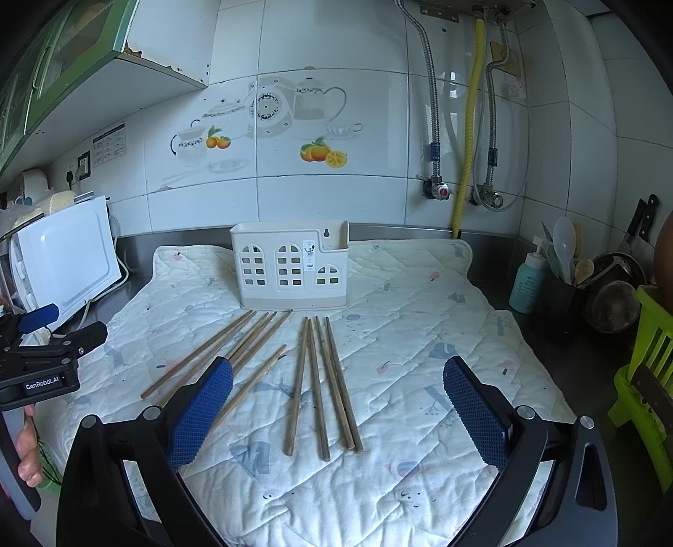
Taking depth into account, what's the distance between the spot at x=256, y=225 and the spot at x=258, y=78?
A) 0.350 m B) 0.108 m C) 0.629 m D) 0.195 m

A)

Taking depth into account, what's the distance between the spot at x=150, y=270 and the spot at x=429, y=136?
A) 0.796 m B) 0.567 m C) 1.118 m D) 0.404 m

A)

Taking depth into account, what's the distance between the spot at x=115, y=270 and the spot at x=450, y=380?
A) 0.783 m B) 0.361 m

A)

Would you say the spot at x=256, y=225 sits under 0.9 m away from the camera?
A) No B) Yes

B)

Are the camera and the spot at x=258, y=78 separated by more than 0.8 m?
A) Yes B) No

B)

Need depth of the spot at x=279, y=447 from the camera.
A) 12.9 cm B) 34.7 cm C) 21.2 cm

C)

